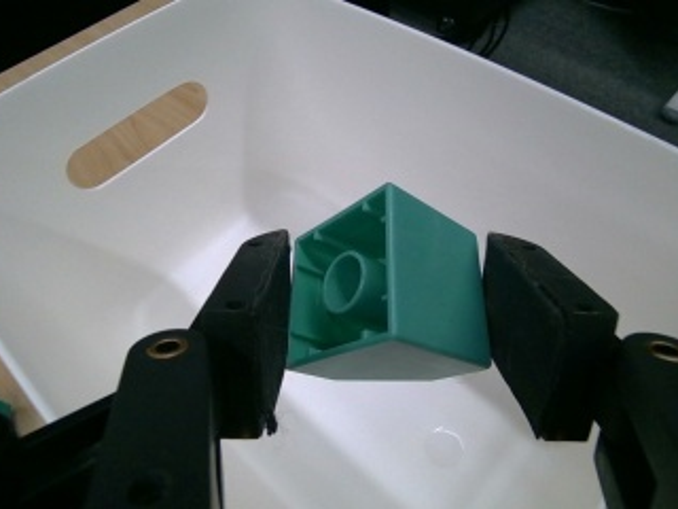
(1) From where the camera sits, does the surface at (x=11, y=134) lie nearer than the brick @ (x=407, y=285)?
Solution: No
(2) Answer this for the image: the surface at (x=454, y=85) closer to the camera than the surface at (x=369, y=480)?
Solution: Yes
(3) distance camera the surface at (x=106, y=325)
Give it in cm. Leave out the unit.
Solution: 25.9
